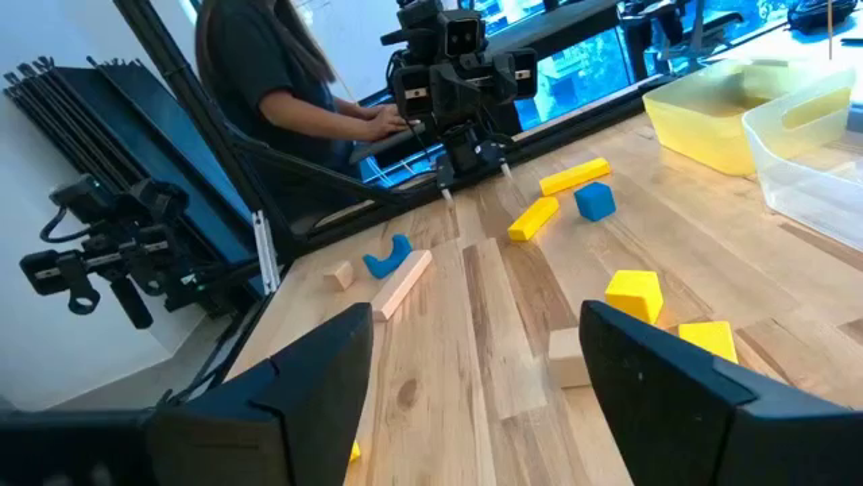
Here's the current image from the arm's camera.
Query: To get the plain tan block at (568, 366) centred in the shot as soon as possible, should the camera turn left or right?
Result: right
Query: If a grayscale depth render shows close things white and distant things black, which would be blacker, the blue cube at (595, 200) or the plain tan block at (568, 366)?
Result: the blue cube
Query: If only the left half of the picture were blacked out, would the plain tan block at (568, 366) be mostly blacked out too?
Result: no
